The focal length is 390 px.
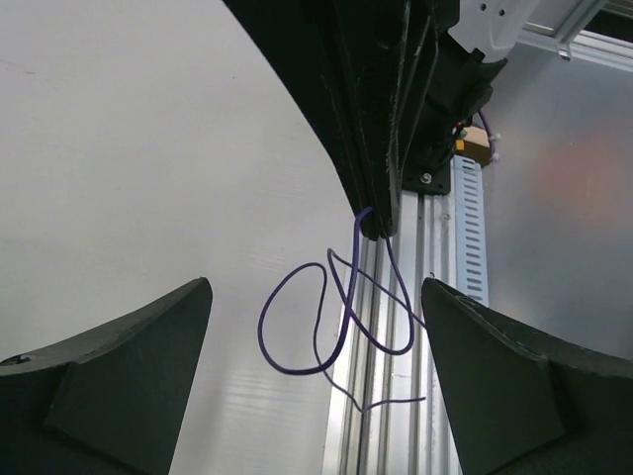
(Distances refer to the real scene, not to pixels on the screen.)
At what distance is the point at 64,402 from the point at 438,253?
43.1 centimetres

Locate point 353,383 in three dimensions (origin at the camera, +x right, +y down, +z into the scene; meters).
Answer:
(0.034, 0.136, 0.379)

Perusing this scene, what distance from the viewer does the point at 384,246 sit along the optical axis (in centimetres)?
44.9

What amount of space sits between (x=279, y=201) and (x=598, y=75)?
0.609 metres

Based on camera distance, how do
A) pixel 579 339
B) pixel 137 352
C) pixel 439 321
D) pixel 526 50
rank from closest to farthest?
pixel 137 352 < pixel 439 321 < pixel 579 339 < pixel 526 50

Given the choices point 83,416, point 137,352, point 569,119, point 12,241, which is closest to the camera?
point 83,416

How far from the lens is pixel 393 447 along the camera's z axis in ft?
1.180

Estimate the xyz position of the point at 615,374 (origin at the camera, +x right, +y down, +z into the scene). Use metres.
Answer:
(0.047, 0.021, 0.060)

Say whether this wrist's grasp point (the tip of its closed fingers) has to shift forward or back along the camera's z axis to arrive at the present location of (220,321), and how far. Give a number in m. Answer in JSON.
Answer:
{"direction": "forward", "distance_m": 0.231}

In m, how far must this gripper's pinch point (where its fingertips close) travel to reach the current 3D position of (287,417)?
0.251

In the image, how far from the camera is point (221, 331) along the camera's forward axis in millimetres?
376

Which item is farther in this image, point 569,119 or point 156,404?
point 569,119

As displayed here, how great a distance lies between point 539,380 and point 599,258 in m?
0.532

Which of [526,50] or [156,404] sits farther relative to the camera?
[526,50]

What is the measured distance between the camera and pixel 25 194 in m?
0.400

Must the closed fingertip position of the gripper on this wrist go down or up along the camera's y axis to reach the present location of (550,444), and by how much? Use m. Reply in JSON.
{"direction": "down", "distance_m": 0.018}

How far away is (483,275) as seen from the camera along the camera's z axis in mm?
454

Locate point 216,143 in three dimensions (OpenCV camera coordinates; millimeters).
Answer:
(-124, -120, 466)

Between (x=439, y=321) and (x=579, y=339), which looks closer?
(x=439, y=321)

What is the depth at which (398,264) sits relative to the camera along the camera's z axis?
17.32 inches

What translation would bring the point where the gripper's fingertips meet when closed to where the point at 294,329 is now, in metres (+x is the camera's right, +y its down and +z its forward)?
(-0.023, 0.069, 0.241)

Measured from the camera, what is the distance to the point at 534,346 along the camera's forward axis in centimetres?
8.2

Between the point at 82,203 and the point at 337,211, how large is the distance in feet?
0.907

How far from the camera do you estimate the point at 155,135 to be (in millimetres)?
456

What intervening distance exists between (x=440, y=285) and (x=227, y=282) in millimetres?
298

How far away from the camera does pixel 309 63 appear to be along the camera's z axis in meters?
0.112

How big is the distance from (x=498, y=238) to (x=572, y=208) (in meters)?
0.132
